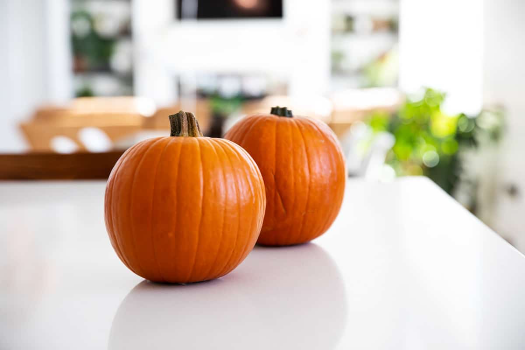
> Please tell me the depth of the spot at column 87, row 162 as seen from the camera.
Approx. 194.5 cm.
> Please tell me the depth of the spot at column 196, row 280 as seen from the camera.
Approx. 102.8 cm.
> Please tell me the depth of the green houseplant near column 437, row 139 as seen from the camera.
Approx. 429.8 cm.
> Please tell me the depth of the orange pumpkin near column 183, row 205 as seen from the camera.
Approx. 99.0 cm.
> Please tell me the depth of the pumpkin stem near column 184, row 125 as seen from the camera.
Approx. 104.4 cm.
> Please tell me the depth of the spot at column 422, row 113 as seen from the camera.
Approx. 442.7 cm.
